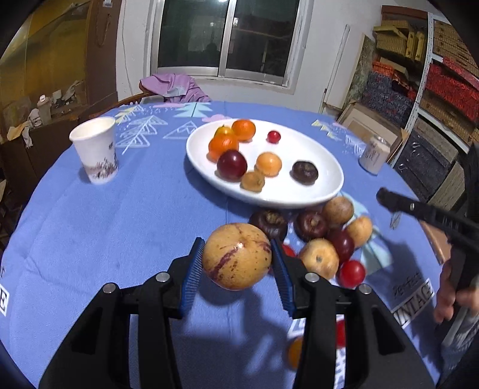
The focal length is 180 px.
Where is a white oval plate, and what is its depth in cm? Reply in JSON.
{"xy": [281, 192], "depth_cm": 25.1}
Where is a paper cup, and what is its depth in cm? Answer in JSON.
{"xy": [92, 138], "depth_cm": 17.1}
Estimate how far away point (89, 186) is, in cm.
21.3
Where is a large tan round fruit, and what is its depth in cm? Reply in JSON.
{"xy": [236, 253], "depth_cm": 9.9}
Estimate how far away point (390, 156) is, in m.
0.90
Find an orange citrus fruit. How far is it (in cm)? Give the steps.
Position in the image: (243, 127)
Opposite edges: (239, 119), (250, 139)
Size in the image = √((250 - 239)² + (139 - 119)²) = 23 px
True size ≈ 4.3 cm
Distance = focal length · true size / size in the image = 180 · 4.3 / 23 = 33.7 cm
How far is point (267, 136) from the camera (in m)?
0.38
